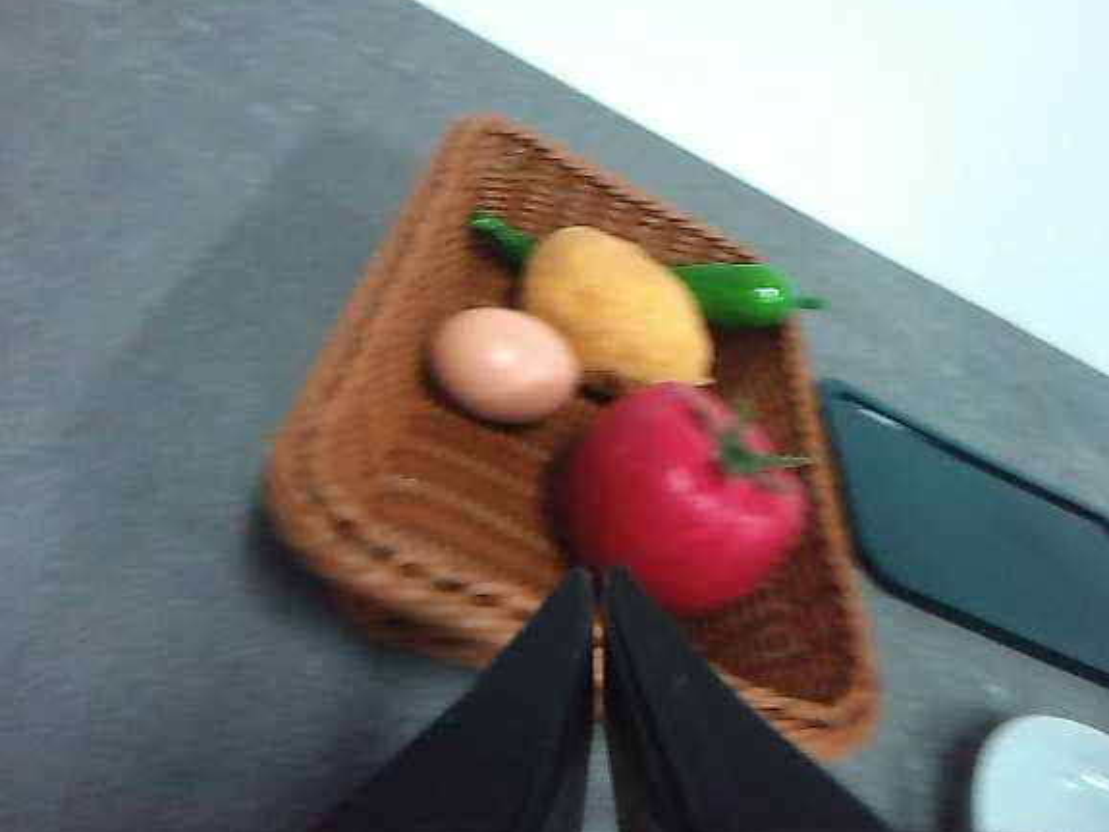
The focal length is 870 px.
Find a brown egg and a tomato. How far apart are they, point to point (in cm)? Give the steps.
Brown egg: pixel (500, 361), depth ≈ 33.0 cm
Tomato: pixel (685, 497), depth ≈ 27.5 cm
Gap across the image ≈ 7.8 cm
Depth gap = 33.0 − 27.5 = 5.5 cm
Total distance = √(gap across the image² + depth gap²) = √(7.8² + 5.5²) = 9.5 cm
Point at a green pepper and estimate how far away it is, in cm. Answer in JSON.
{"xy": [735, 294], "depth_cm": 42.3}
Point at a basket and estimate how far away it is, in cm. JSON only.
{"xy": [402, 497], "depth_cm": 30.4}
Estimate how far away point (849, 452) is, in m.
0.500
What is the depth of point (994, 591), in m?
0.473
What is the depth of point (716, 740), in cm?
7.8
